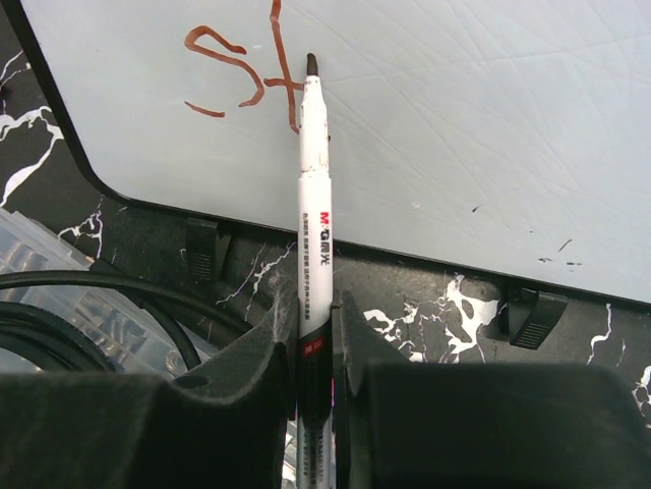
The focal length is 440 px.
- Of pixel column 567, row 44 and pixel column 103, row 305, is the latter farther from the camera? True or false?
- True
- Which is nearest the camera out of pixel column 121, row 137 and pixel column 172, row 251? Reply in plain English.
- Pixel column 121, row 137 is nearer the lens.
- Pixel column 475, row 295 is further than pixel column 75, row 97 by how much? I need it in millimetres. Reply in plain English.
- I'd say 60 mm.
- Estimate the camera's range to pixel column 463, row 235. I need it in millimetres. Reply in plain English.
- Its depth is about 177 mm.
